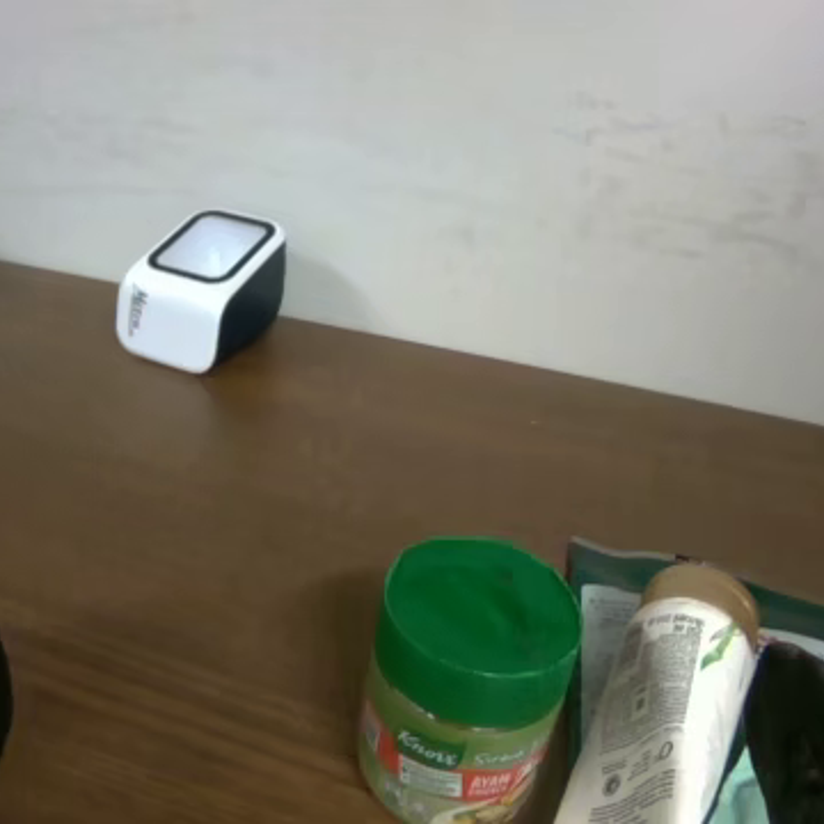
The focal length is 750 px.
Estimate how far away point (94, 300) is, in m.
0.652
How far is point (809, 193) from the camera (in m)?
0.522
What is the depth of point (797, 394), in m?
0.586
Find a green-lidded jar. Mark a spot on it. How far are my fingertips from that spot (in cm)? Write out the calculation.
Where the fingertips would meet: pixel (358, 682), depth ≈ 9.5 cm
Green-lidded jar: pixel (481, 614), depth ≈ 23.6 cm
Ahead = object depth − fingertip depth = 23.6 − 9.5 = 14.1 cm
Right of the fingertips ≈ 3.9 cm
Down from the fingertips ≈ 3.0 cm
Straight-line distance = √(ahead² + right² + down²) = √(14.1² + 3.9² + 3.0²) = 14.9 cm
